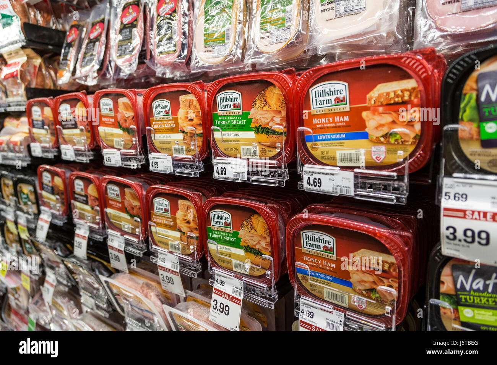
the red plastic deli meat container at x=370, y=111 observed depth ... 421 millimeters.
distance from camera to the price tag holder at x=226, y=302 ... 577 millimeters.
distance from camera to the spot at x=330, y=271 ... 475 millimeters.
